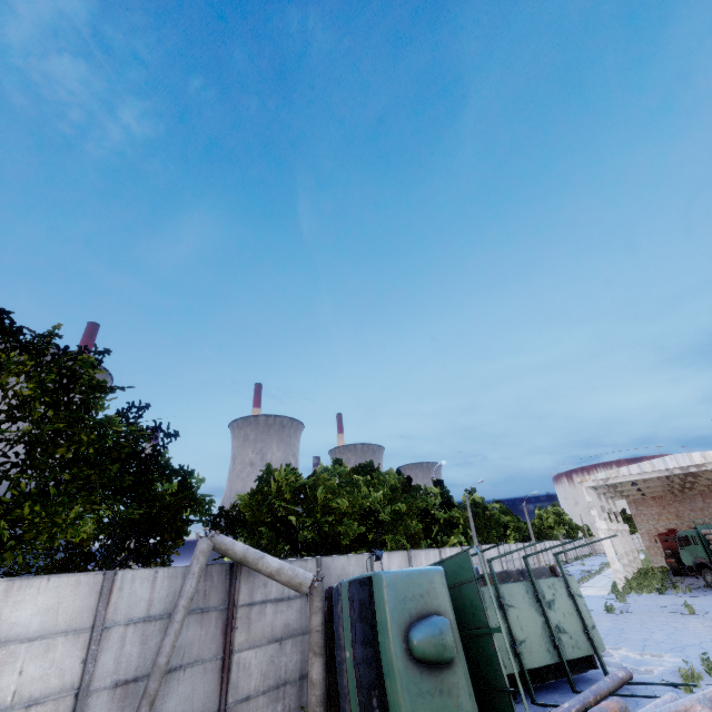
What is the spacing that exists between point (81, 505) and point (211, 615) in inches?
184

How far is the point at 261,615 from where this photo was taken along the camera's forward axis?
9.23 m

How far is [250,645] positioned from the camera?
8.78 metres

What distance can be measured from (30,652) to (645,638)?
20.3 m

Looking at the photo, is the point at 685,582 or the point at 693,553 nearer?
the point at 693,553

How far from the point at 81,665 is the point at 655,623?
22.7 meters

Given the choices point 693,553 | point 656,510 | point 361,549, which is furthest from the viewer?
point 656,510

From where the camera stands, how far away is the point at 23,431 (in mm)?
7738

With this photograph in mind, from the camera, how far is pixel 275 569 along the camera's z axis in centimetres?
912

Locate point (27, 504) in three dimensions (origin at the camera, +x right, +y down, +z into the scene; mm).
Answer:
(-8239, 3722, 8922)

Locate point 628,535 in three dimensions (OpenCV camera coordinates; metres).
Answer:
(32.81, 21.67, 42.94)

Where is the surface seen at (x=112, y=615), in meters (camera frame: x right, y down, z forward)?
(-4.82, 5.15, 7.06)

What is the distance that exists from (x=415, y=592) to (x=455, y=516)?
17.4 meters

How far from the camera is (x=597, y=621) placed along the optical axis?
18016 mm

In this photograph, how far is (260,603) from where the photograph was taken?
9.30 meters

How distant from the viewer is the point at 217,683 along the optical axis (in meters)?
8.05

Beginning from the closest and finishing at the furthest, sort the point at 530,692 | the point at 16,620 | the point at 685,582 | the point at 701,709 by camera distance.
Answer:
the point at 701,709, the point at 16,620, the point at 530,692, the point at 685,582

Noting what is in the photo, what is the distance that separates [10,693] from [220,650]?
381 centimetres

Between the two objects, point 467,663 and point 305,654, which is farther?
point 305,654

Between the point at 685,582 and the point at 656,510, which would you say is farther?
the point at 656,510

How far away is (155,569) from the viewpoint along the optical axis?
7.89 meters

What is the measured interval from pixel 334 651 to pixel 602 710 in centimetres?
566

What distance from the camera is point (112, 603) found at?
23.4 ft
